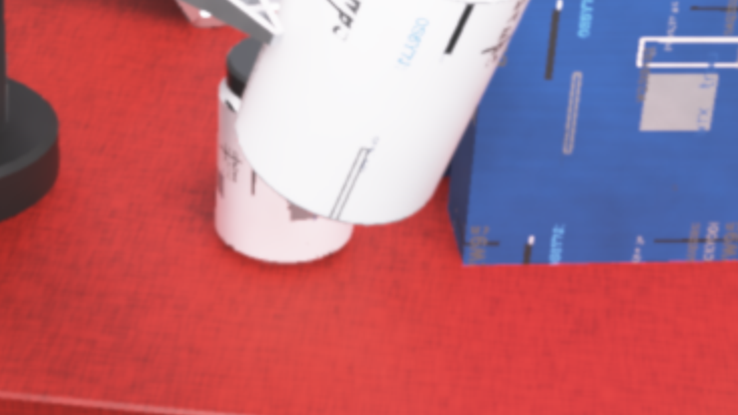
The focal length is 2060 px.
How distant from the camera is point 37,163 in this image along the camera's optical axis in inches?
44.18

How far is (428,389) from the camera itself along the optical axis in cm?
101.7

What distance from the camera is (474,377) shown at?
1.028 m

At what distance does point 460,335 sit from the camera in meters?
1.058

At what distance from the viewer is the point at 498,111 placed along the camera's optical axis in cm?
106.3

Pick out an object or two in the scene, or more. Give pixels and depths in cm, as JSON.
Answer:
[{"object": "box", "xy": [680, 1], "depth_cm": 104.1}, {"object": "can", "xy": [388, 35], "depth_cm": 64.0}]

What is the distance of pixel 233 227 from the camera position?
1.098 metres

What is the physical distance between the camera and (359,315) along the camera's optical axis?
1068 mm

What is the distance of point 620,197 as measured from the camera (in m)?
1.101

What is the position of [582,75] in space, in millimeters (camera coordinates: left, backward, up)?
(-110, -1058, 68)
